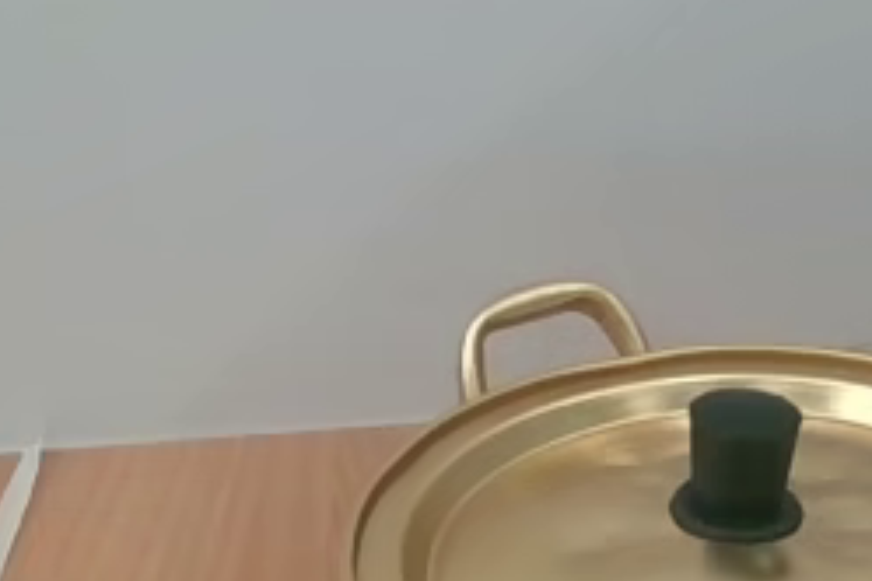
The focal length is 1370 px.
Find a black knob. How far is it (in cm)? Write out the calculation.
Location: (740, 498)
Endpoints: (737, 390), (737, 540)
Span in pixels = 540 − 390 = 150 px
Actual span ≈ 3.1 cm
Distance from the camera = focal length × actual span ÷ span in pixels = 1370 × 3.1 ÷ 150 = 28.3 cm
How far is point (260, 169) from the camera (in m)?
0.45
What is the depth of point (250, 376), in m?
0.49
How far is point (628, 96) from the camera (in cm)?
44.4
